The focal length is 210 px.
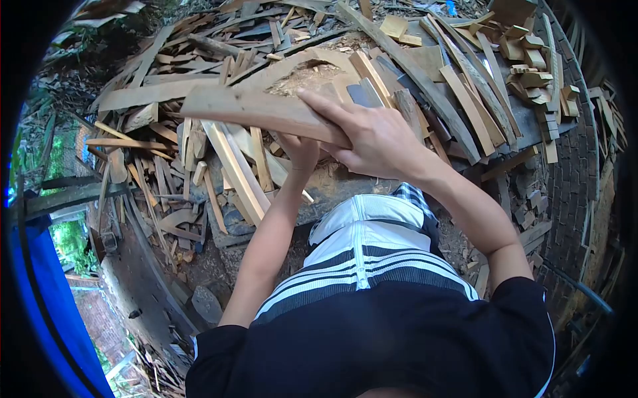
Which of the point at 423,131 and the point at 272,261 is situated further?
the point at 423,131

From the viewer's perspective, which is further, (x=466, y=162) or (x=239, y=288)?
(x=466, y=162)

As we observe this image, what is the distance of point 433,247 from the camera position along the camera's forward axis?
368 mm

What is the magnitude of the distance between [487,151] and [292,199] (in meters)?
0.632

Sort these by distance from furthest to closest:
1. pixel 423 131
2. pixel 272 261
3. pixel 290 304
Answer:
pixel 423 131
pixel 272 261
pixel 290 304

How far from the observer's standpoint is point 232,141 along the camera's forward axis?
24.81 inches

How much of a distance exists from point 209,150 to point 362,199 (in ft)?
2.170

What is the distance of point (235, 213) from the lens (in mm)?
748

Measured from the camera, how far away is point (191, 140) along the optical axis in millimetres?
680

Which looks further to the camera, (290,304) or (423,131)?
(423,131)

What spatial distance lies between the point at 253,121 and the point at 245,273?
0.234 meters

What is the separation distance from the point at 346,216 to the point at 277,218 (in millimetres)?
132

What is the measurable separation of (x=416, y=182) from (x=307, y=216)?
1.718 feet

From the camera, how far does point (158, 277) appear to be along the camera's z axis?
144.8 centimetres

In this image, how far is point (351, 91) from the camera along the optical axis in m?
0.579

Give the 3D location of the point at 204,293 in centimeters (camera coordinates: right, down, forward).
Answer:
(-96.1, 77.1, 134.8)

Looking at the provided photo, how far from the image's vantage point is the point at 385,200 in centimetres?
40.0

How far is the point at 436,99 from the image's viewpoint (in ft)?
1.660

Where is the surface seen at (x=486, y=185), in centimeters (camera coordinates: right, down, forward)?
(118.6, -9.9, 110.7)

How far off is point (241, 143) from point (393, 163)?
1.855 ft

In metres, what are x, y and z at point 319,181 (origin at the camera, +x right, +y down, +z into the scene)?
(-0.005, -0.062, 0.695)

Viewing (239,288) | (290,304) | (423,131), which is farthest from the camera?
(423,131)

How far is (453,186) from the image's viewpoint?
20.7cm
